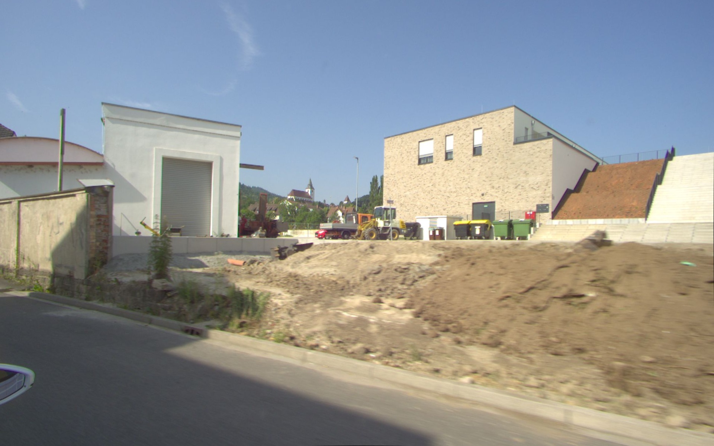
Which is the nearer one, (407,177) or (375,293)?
(375,293)

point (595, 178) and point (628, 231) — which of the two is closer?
point (628, 231)

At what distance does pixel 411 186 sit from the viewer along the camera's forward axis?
39.2 meters

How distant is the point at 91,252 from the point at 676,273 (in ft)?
36.6

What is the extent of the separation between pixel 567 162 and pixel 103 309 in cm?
3429

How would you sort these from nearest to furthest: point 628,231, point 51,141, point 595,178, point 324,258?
point 324,258
point 628,231
point 51,141
point 595,178

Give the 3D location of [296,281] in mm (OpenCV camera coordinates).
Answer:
(-1345, 1095, 8047)

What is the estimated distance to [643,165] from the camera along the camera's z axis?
112 feet

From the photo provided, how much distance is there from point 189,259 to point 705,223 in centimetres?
2502

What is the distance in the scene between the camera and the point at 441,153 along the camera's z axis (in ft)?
120

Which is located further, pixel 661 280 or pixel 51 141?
pixel 51 141

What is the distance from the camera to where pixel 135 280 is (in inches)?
297

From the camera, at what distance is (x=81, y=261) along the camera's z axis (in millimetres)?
8764

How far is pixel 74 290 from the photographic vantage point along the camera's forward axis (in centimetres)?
894

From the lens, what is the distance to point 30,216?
10.8 metres

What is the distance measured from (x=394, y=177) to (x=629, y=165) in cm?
2296

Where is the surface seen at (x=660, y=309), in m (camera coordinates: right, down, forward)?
(3.60, 0.91, 4.33)

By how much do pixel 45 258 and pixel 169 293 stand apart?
5771 millimetres

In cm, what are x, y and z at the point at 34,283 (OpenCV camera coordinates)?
(-911, 145, 1029)

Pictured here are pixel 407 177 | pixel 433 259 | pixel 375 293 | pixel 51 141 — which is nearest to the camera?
pixel 375 293

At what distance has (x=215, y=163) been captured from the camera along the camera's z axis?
62.7 ft

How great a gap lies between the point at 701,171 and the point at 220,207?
3468 cm

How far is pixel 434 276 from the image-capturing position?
25.0 feet
